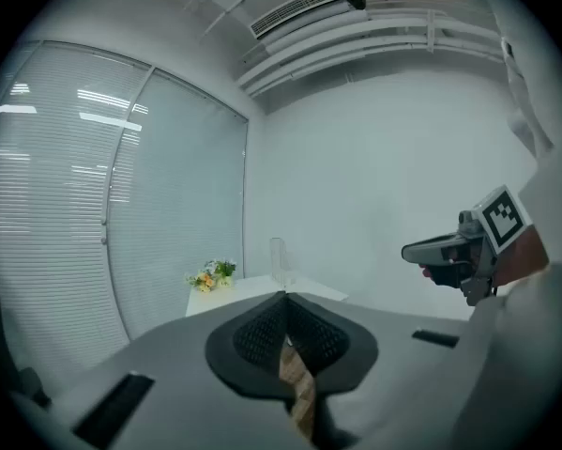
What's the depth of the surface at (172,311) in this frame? 809 millimetres
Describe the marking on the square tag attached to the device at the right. A black and white blocky square code
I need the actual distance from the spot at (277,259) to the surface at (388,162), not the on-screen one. 1174 millimetres
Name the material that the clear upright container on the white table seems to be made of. Glass or clear plastic
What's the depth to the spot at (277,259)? 951 millimetres
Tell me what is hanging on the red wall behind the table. The wall is white, and nothing is hanging on it
